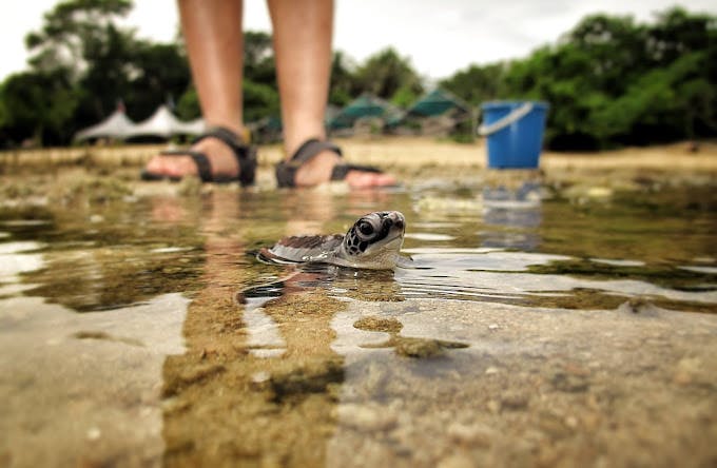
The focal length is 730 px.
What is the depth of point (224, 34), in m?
1.375
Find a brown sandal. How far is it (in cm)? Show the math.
Location: (206, 166)
Edge pixels: (141, 172), (255, 155)
Apparent size = √((255 − 141)² + (172 − 155)²) = 115 px
Actual size ≈ 22.8 cm
Distance = focal length × actual size / apparent size = 730 × 22.8 / 115 = 144.7 cm
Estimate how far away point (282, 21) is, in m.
1.284
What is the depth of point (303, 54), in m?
1.316
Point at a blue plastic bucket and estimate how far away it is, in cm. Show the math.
Location: (514, 133)
Edge pixels: (510, 168), (516, 101)
Apparent size = √((516 − 510)² + (168 − 101)²) = 67 px
Actual size ≈ 21.9 cm
Distance = focal length × actual size / apparent size = 730 × 21.9 / 67 = 238.6 cm
